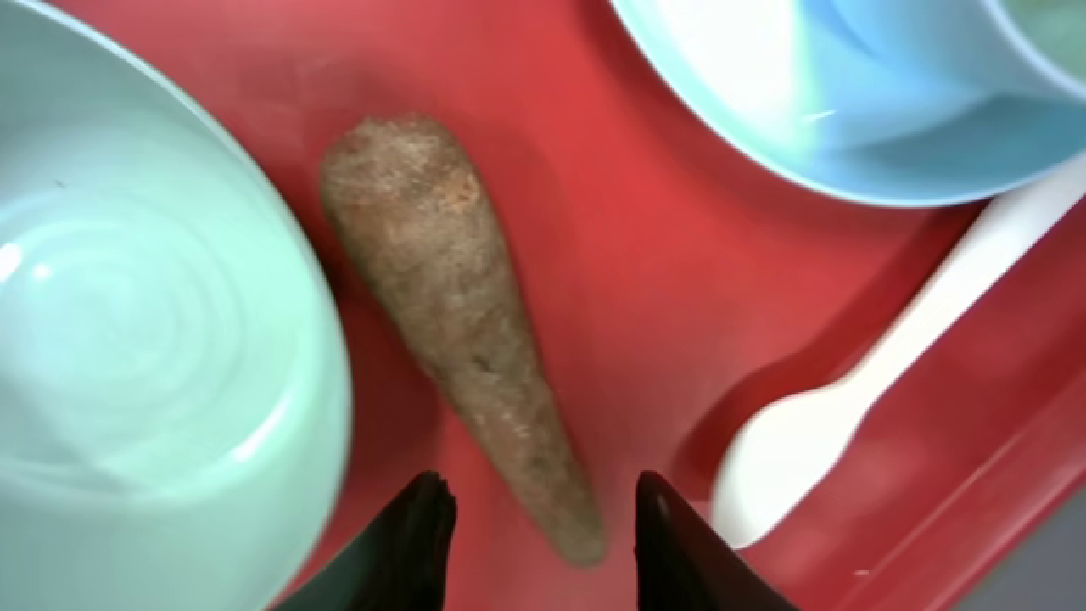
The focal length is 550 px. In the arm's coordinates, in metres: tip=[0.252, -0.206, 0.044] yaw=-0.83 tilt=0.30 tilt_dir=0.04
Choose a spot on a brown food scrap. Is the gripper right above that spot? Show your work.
Brown food scrap: at (452, 323)
Where the gripper would land: (509, 420)
Gap right in the picture: about -0.012 m
Gap up in the picture: about 0.026 m
Picture right, in the arm's axes = (cos(yaw), sin(yaw)) = (cos(-0.83), sin(-0.83)) = (0.675, -0.738)
Picture up, in the arm's axes = (-sin(yaw), cos(yaw)) = (0.738, 0.675)
Move = gap right * picture right + gap up * picture up = -0.012 * (0.675, -0.738) + 0.026 * (0.738, 0.675) = (0.011, 0.026) m
New position = tip + move = (0.252, -0.206) + (0.011, 0.026) = (0.263, -0.180) m
Distance to move = sqrt(0.011^2 + 0.026^2) = 0.028 m
Lined up (within 0.02 m)? 0.028 >= 0.02, so no
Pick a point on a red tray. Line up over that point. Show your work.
Red tray: at (681, 306)
Where the gripper would land: (509, 420)
Gap right in the picture: about 0.051 m
Gap up in the picture: about 0.021 m
Picture right, in the arm's axes = (cos(yaw), sin(yaw)) = (cos(-0.83), sin(-0.83)) = (0.675, -0.738)
Picture up, in the arm's axes = (-sin(yaw), cos(yaw)) = (0.738, 0.675)
Move = gap right * picture right + gap up * picture up = 0.051 * (0.675, -0.738) + 0.021 * (0.738, 0.675) = (0.050, -0.023) m
New position = tip + move = (0.252, -0.206) + (0.050, -0.023) = (0.302, -0.229) m
Distance to move = sqrt(0.050^2 + (-0.023)^2) = 0.055 m
Lined up already (within 0.02 m)? 0.055 >= 0.02, so no
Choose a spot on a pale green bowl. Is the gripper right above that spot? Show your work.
Pale green bowl: at (138, 340)
Where the gripper would land: (509, 420)
Gap right in the picture: about -0.085 m
Gap up in the picture: about 0.017 m
Picture right, in the arm's axes = (cos(yaw), sin(yaw)) = (cos(-0.83), sin(-0.83)) = (0.675, -0.738)
Picture up, in the arm's axes = (-sin(yaw), cos(yaw)) = (0.738, 0.675)
Move = gap right * picture right + gap up * picture up = -0.085 * (0.675, -0.738) + 0.017 * (0.738, 0.675) = (-0.045, 0.074) m
New position = tip + move = (0.252, -0.206) + (-0.045, 0.074) = (0.207, -0.132) m
Distance to move = sqrt((-0.045)^2 + 0.074^2) = 0.087 m
Lined up (within 0.02 m)? 0.087 >= 0.02, so no
